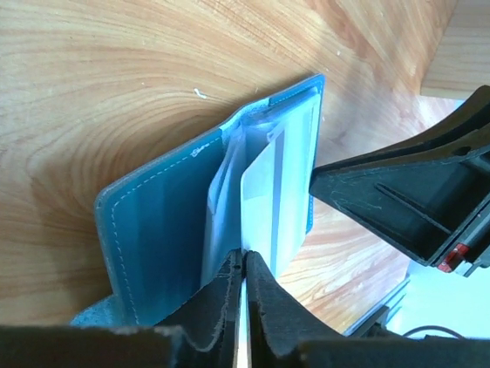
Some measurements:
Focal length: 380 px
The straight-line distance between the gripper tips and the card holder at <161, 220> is 3.7cm.
